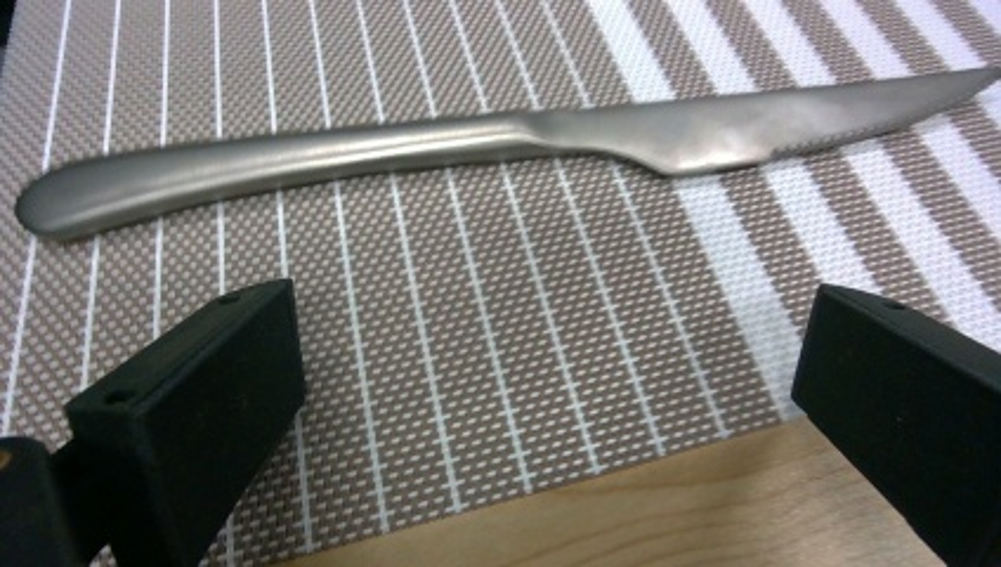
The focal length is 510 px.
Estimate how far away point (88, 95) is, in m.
0.126
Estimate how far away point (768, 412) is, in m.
0.099
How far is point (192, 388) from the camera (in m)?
0.061
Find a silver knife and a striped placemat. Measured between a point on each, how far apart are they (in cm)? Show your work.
Silver knife: at (692, 135), depth ≈ 12.1 cm
Striped placemat: at (553, 303), depth ≈ 10.7 cm
Gap across the image ≈ 5.2 cm
Depth gap = 12.1 - 10.7 = 1.4 cm
Distance = sqrt(gap across the image^2 + depth gap^2) = sqrt(5.2^2 + 1.4^2) = 5.4 cm
